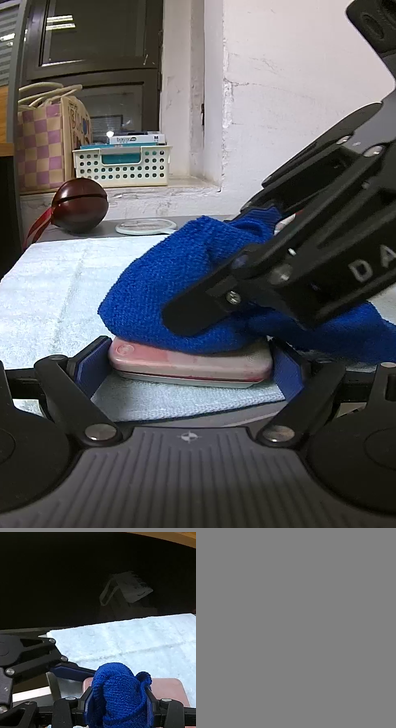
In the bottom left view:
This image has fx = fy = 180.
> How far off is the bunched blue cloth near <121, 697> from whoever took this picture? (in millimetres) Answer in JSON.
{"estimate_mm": 112}
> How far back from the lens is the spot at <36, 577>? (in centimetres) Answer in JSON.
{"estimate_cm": 92.1}
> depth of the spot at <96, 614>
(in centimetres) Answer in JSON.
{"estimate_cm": 109.7}
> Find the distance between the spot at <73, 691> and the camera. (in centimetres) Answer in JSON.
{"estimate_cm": 20.2}
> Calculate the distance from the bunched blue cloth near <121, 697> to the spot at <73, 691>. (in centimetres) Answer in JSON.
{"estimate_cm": 10.3}
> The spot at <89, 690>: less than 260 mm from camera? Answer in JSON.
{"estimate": true}
